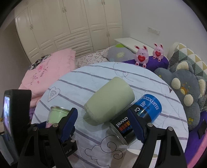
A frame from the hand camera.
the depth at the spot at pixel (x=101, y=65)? Looks like 33.6 cm.
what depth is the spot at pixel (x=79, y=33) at Maybe 133.2 cm.
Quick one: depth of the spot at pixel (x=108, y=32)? Close to 148.3 cm.
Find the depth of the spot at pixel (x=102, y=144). About 15.0 cm from the camera.
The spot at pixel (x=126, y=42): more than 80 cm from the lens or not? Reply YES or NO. YES
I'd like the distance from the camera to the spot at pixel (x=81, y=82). The depth is 28.8 cm.
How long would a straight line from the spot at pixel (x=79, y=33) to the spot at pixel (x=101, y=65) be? 152.0 cm
